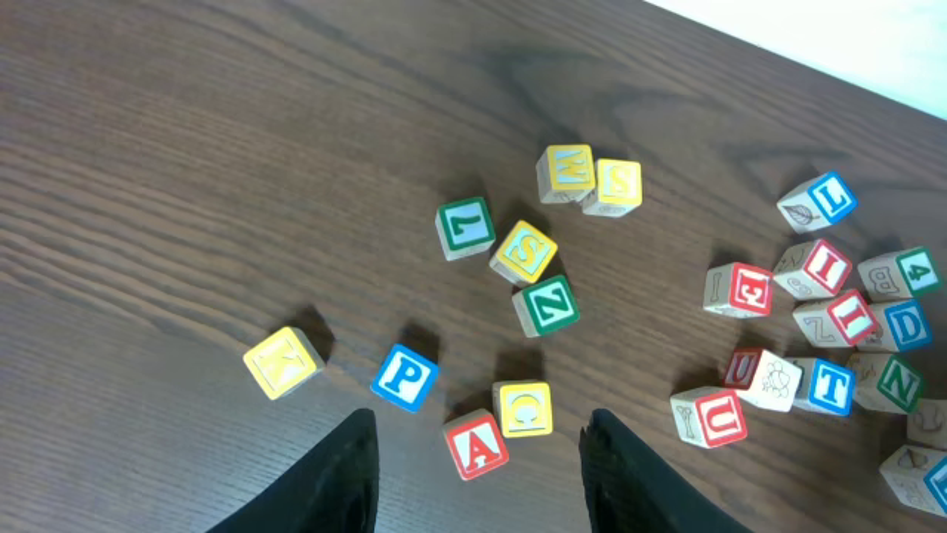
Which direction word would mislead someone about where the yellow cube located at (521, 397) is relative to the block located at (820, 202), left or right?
right
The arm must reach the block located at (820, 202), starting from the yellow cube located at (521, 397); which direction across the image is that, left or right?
right
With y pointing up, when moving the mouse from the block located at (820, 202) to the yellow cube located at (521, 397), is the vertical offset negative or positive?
negative
